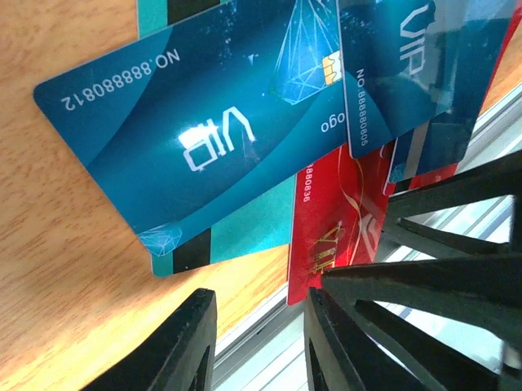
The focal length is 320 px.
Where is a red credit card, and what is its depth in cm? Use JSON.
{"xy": [341, 203], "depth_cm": 12.6}
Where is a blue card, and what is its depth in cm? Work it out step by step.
Position in the image: (196, 117)
Edges: (92, 176), (338, 26)
Size in the image = sqrt((338 - 92)**2 + (176 - 26)**2) = 288 px
Actual size ~ 7.6 cm
Depth = focal length * actual size / size in the image = 320 * 7.6 / 288 = 8.4 cm
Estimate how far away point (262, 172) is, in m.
0.098
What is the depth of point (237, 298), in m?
0.120
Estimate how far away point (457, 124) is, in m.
0.141
